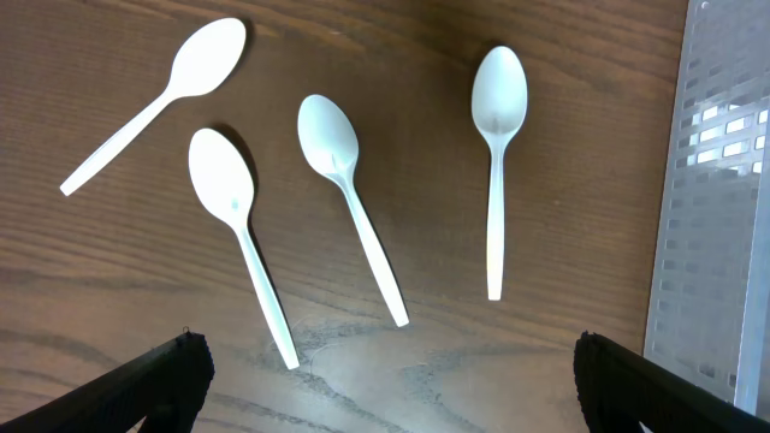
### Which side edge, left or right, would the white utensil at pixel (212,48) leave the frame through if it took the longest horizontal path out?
Right

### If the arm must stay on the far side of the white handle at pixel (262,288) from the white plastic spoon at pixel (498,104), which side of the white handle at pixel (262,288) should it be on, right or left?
Left

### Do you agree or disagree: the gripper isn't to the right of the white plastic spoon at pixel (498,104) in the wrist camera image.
Agree

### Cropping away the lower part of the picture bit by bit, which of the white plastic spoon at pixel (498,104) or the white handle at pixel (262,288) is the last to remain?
The white plastic spoon

